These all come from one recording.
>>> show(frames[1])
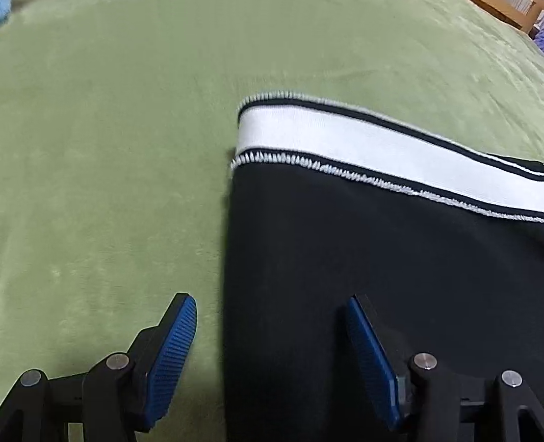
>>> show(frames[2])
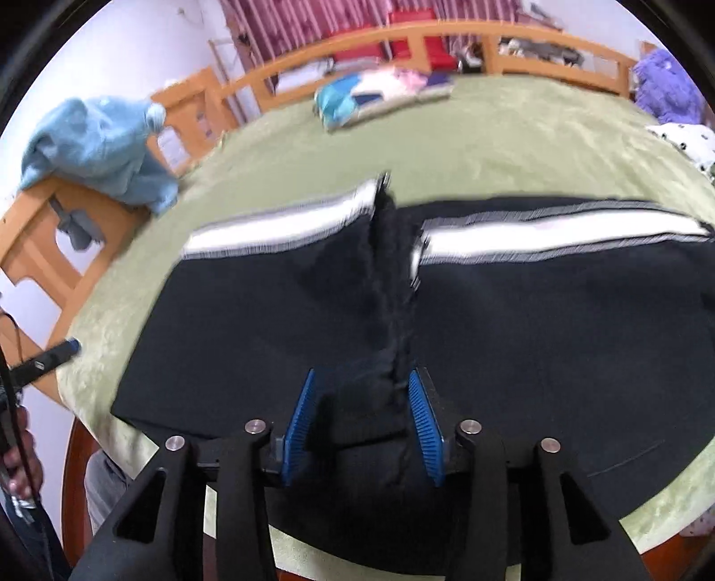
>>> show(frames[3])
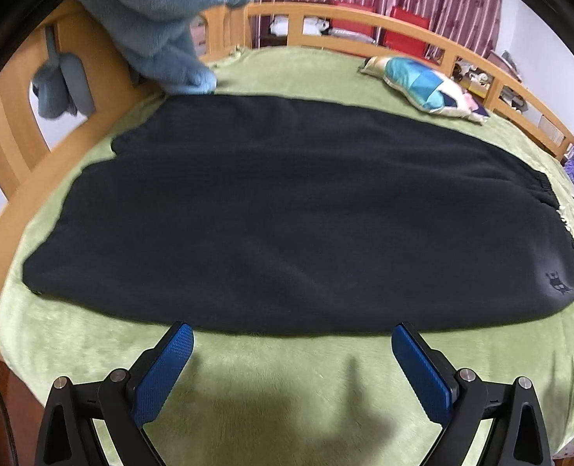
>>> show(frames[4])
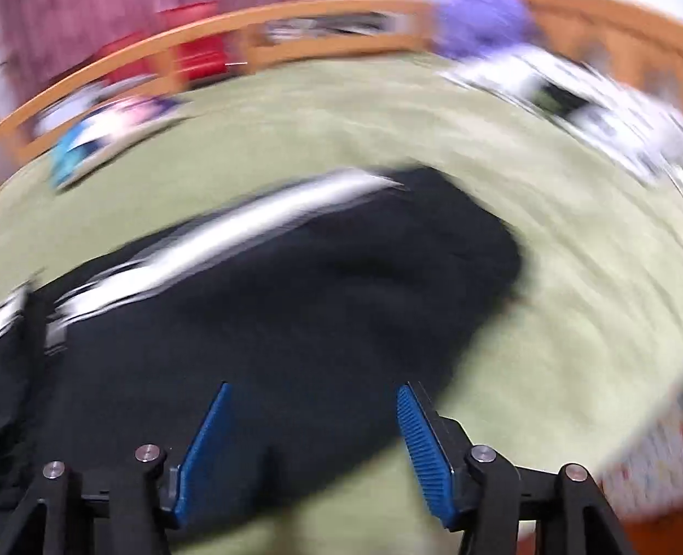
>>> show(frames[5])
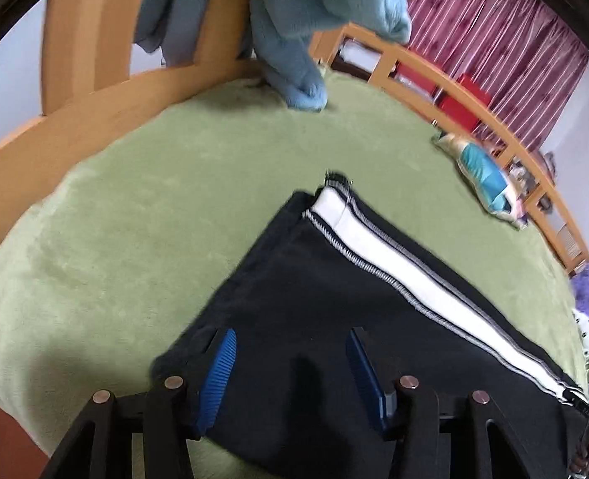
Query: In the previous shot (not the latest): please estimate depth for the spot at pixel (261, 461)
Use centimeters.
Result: around 14.6 cm
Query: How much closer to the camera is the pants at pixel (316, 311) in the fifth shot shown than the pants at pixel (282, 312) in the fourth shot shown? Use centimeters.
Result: 4.2 cm
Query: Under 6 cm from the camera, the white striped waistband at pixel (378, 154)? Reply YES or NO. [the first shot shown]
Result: NO
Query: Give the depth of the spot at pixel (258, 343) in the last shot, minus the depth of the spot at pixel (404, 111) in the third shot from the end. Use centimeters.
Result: -32.3 cm
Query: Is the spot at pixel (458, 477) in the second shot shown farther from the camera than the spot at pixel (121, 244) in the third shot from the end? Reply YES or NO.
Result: NO
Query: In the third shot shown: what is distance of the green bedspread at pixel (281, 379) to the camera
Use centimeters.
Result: around 13.6 cm
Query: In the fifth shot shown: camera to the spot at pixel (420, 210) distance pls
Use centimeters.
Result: around 36.0 cm
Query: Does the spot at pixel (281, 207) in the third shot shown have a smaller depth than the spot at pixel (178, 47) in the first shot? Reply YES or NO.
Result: YES
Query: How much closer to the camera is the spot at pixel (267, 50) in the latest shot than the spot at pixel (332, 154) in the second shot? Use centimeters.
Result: 7.4 cm
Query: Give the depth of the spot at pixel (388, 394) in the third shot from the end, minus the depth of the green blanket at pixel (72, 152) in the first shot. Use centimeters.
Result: -4.8 cm
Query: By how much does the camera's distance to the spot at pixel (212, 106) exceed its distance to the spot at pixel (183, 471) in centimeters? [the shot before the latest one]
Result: around 67.1 cm
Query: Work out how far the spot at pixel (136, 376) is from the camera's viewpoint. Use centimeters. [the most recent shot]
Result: around 9.8 cm
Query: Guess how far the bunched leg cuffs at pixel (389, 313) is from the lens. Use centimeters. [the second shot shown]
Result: around 17.8 cm
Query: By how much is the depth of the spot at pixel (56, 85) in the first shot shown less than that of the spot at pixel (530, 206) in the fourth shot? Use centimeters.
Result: 10.9 cm
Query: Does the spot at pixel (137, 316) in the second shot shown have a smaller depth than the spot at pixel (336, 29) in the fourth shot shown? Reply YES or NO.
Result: YES
